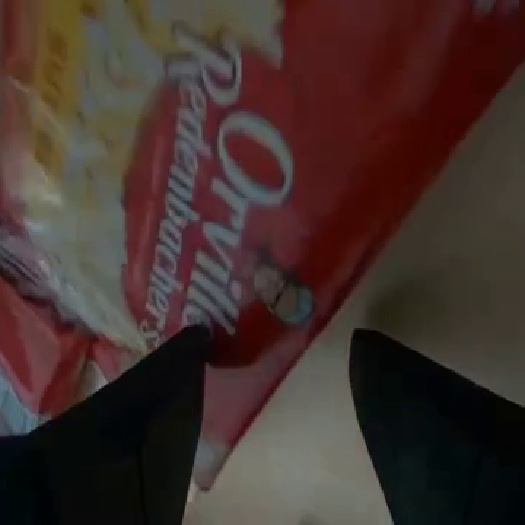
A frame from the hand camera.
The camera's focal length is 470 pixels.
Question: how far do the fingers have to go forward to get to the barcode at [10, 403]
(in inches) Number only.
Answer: 2

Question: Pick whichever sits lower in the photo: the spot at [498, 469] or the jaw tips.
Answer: the spot at [498, 469]

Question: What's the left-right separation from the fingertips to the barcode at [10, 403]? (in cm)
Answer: left by 9

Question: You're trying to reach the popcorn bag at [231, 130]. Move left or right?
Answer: left

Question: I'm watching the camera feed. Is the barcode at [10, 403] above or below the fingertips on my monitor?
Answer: below

